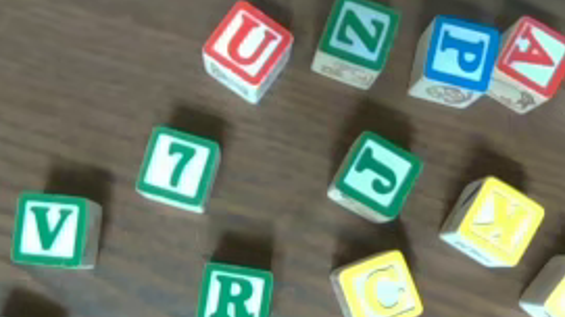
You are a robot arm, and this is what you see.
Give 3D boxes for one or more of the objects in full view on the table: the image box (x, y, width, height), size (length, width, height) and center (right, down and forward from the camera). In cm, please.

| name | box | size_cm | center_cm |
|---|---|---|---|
| green letter block | [13, 192, 89, 77] | [3.4, 3.0, 3.1] | [-9.8, 3.3, 29.9] |
| yellow letter block | [440, 177, 104, 90] | [3.4, 3.3, 3.1] | [9.2, 3.1, 31.0] |
| red letter block | [202, 0, 90, 104] | [3.4, 3.3, 3.0] | [-1.6, -4.5, 31.7] |
| blue letter block | [409, 17, 91, 91] | [3.3, 3.3, 3.1] | [7.7, -4.2, 32.1] |

